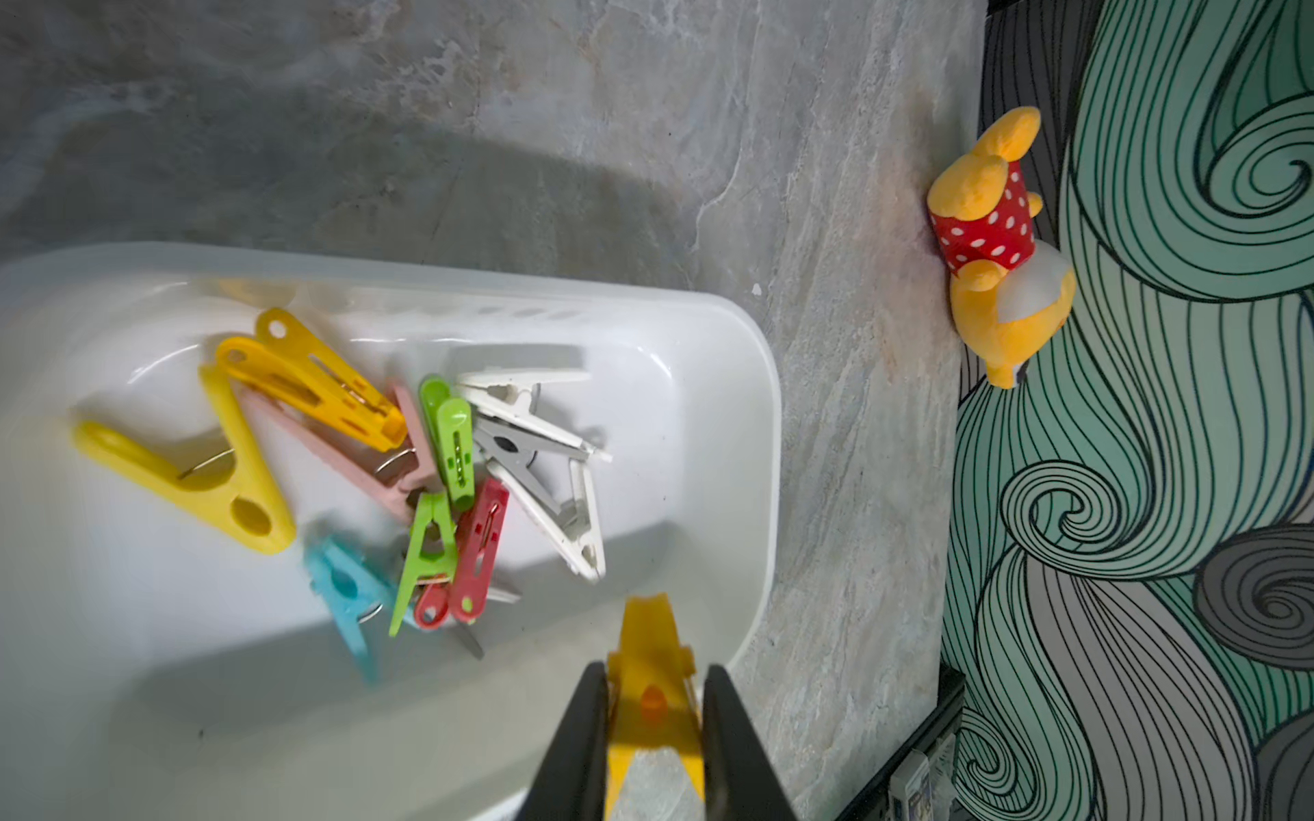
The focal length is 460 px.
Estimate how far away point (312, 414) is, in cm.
15.6
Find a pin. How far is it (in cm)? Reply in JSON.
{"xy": [394, 491], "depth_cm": 17.1}
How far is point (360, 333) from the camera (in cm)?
16.6
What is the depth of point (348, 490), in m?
0.17
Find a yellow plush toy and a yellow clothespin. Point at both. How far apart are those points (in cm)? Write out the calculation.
Yellow plush toy: at (1010, 275), depth ~ 38.8 cm
Yellow clothespin: at (285, 363), depth ~ 14.2 cm
Offset across the image ~ 43.0 cm
Depth offset = 38.8 - 14.2 = 24.6 cm
Distance = sqrt(offset across the image**2 + depth offset**2) = sqrt(43.0**2 + 24.6**2) = 49.5 cm
